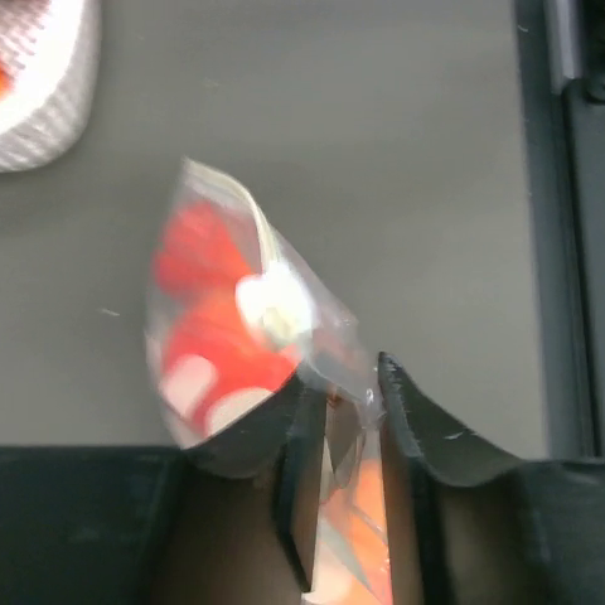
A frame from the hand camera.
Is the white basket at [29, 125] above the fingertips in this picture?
yes
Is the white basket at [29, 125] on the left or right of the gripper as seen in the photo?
left
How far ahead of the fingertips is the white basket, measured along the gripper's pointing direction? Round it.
about 0.18 m
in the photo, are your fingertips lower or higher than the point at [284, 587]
higher
